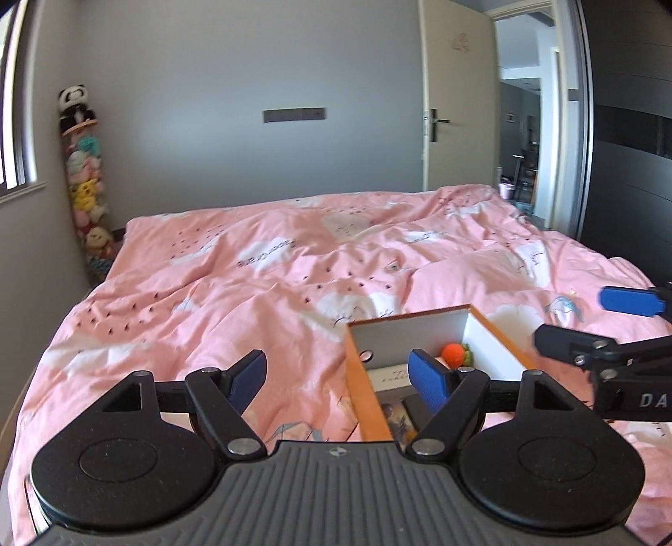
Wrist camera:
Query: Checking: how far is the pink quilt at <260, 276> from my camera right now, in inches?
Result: 30.9 inches.
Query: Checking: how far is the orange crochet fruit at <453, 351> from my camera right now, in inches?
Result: 18.4 inches.
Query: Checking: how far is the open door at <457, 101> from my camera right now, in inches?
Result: 77.0 inches.
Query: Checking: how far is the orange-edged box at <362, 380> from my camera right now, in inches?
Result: 13.4 inches.
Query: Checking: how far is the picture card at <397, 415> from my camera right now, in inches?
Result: 15.1 inches.
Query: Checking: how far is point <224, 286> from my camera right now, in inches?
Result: 26.8 inches.
